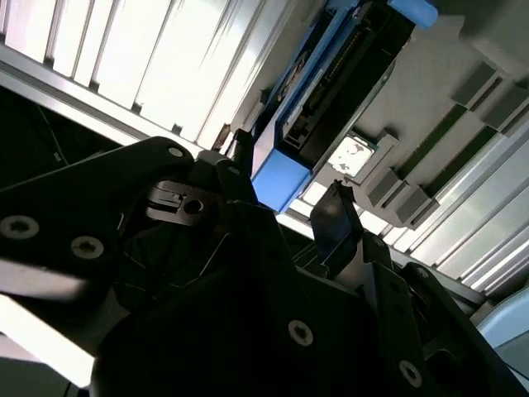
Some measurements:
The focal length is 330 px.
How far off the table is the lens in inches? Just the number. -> 11.4
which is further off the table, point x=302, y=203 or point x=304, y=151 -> point x=304, y=151
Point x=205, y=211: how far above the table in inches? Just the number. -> 8.0
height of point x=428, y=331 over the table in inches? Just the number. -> 8.8
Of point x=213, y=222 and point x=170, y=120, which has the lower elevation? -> point x=170, y=120
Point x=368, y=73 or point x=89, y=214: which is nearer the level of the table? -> point x=368, y=73
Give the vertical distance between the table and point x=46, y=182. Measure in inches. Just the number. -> 8.9
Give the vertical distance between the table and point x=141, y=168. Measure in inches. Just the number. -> 8.2
